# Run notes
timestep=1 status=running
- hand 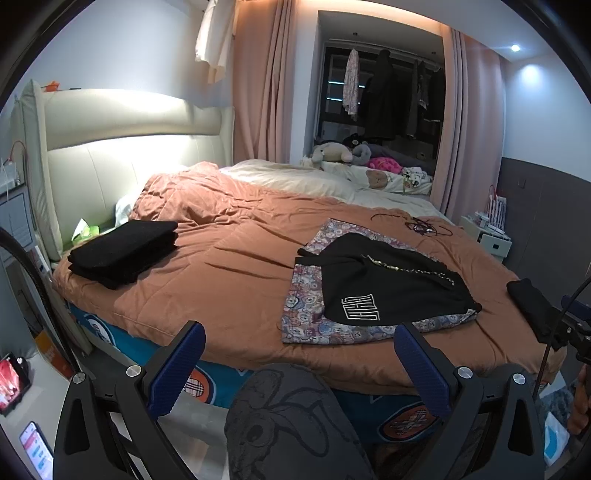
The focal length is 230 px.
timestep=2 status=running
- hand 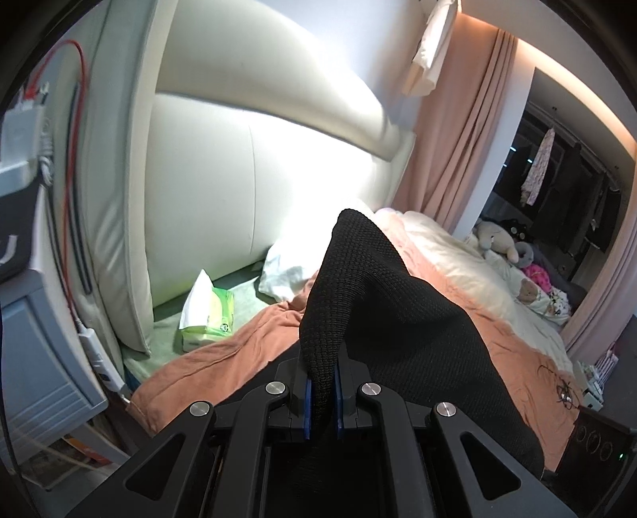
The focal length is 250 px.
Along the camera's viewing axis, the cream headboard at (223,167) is 0.360 m out.
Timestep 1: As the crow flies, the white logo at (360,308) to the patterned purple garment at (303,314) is 0.116 m.
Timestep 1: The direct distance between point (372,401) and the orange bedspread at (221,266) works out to 0.474 m.
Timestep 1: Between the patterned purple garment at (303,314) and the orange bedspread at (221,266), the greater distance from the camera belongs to the orange bedspread.
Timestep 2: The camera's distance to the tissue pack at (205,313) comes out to 0.362 m.
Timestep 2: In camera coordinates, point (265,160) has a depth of 0.441 m.
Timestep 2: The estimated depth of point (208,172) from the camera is 0.337 m.
